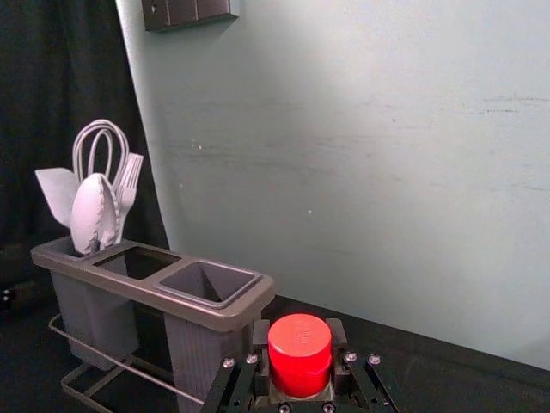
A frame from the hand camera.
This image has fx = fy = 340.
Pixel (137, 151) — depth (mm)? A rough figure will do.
912
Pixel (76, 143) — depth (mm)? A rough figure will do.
288
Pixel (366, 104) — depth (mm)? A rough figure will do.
677
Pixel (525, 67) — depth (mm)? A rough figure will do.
538
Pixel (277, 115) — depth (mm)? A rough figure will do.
780
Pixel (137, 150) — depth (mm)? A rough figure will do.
910
